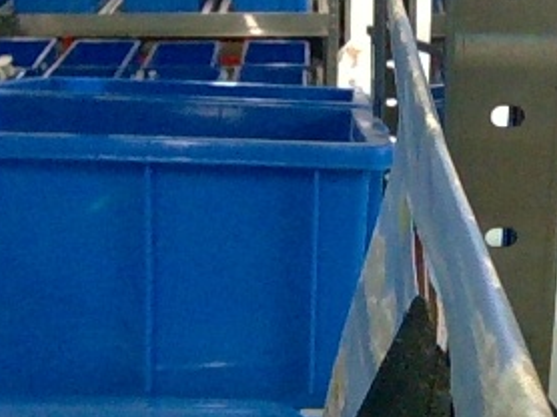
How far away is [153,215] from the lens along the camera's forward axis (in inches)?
18.88

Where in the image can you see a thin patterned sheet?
(465, 301)

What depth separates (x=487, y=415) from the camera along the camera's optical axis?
0.074 meters

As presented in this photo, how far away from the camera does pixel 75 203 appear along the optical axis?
0.484 metres

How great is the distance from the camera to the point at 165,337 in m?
0.497

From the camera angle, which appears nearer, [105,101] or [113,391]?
[113,391]

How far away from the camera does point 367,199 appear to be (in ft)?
1.563

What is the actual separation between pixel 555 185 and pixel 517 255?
3.2 cm

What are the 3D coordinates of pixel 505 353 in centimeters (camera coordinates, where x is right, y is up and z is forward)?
(2.2, -1.4, 7.6)

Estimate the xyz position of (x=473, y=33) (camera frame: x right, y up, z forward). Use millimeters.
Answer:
(73, 65, 290)

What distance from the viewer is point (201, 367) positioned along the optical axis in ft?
1.640

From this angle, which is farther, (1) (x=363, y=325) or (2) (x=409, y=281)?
(1) (x=363, y=325)

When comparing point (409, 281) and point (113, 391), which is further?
point (113, 391)

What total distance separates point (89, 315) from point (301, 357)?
0.128m

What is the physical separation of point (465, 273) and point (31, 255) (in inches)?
17.20

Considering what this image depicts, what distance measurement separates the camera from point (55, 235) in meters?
0.489

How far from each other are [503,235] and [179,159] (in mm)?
210

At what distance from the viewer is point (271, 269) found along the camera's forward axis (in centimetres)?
48.4
